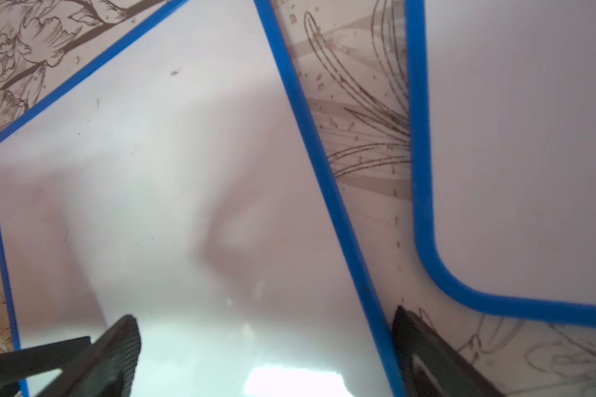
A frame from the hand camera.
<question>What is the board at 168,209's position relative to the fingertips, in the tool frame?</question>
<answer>To get to the board at 168,209: 4.8 cm to the left, 1.2 cm up and 5.2 cm forward.</answer>
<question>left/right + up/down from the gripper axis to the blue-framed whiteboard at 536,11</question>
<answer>Aligning the claw with the blue-framed whiteboard at 536,11 in the gripper frame takes 8.3 cm to the right and 9.1 cm up.</answer>
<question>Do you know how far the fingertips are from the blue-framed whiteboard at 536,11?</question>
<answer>12.8 cm.</answer>
